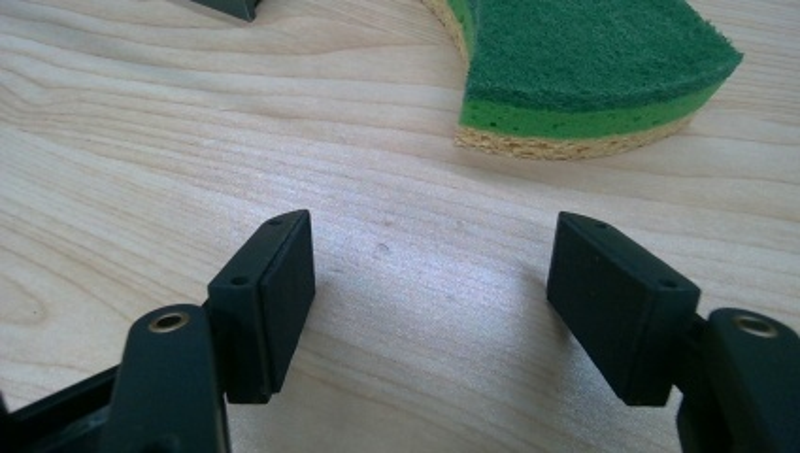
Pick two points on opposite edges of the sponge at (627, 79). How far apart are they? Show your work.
Physical size ~ 7.1 cm
Endpoints: (466, 79), (725, 79)
Size in pixels = 725 - 466 = 259 px
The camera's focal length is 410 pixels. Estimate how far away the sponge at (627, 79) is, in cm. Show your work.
Distance = focal length * physical size / size in pixels = 410 * 7.1 / 259 = 11.2 cm
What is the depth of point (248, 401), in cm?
7.0
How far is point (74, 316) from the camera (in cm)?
10.4
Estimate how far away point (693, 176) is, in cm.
12.4
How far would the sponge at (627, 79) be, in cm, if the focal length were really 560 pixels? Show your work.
Distance = focal length * physical size / size in pixels = 560 * 7.1 / 259 = 15.4 cm
